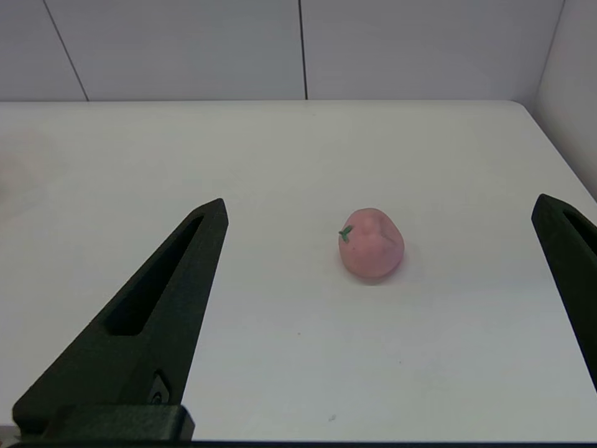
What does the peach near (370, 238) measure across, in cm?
7.7

